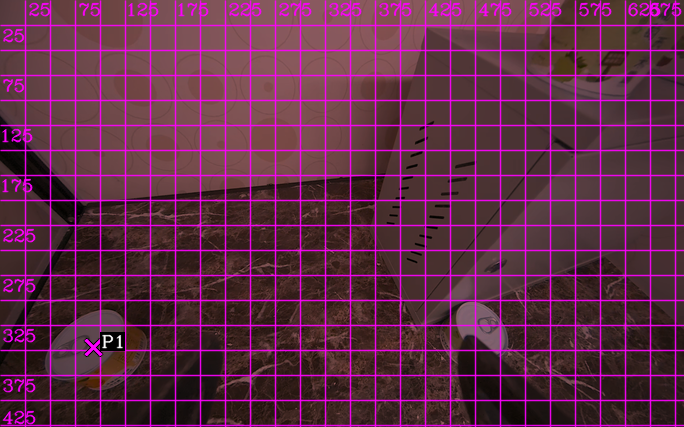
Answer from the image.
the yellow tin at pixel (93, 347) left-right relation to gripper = left
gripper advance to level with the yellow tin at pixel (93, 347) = 13.5 cm
